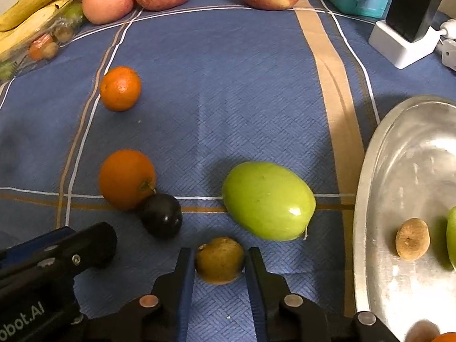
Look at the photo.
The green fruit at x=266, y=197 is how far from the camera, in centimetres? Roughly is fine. Roughly 11 centimetres.
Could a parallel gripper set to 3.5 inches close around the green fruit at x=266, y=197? yes
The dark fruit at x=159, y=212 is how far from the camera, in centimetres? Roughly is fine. 13 centimetres or so.
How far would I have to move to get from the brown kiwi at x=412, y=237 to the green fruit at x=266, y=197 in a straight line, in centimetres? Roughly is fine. Roughly 10 centimetres.
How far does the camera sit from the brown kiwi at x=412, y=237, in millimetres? Depth: 111 millimetres.
